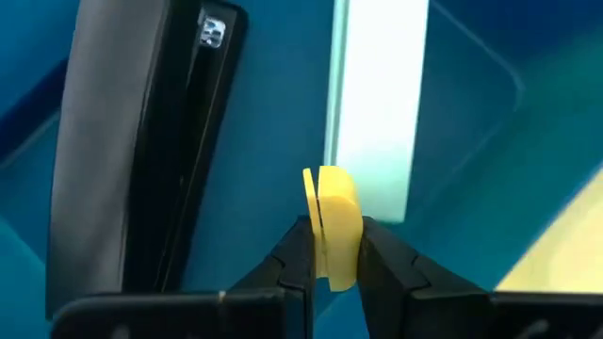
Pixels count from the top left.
From the viewpoint of this photo, the pale green stapler at 378,104 is 10.6 cm away.
As far as I can tell, the black stapler at 141,141 is 9.9 cm from the camera.
Of point 73,106 and point 216,98, the one nearer the lens is point 73,106.
Looking through the camera, the small yellow stapler at 329,203 is about 8.6 cm away.
The camera depth at point 533,90 is 14.4 cm.
Of point 200,266 and point 73,153, the one nearer the lens is point 73,153.
Of point 356,200 and point 437,79, the more distant from the viewpoint is point 437,79.
